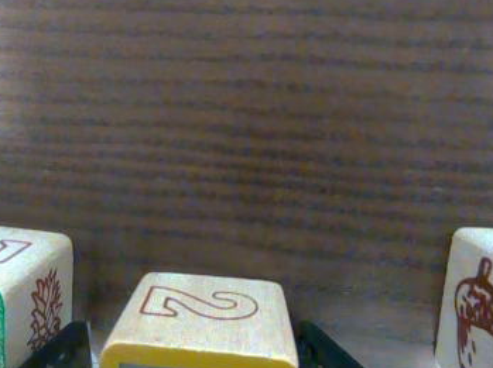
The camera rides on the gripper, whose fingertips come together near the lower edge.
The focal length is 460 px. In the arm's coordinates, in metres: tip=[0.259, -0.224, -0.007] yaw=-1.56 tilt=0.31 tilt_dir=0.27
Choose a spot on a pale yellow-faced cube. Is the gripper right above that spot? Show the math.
Pale yellow-faced cube: at (199, 357)
Spot straight below the gripper: (181, 351)
Gap right in the image ≈ 0.004 m
Gap up in the image ≈ 0.012 m
Image right, in the arm's axes = (cos(yaw), sin(yaw)) = (cos(-1.56), sin(-1.56)) = (0.011, -1.000)
Image up, in the arm's axes = (-sin(yaw), cos(yaw)) = (1.000, 0.011)
Move = gap right · image right + gap up · image up = 0.004 · (0.011, -1.000) + 0.012 · (1.000, 0.011) = (0.012, -0.004) m
New position = tip + move = (0.259, -0.224) + (0.012, -0.004) = (0.271, -0.228) m
Distance to move = √(0.012² + (-0.004)²) = 0.013 m
Lined up (within 0.02 m)? 0.013 < 0.02, so yes
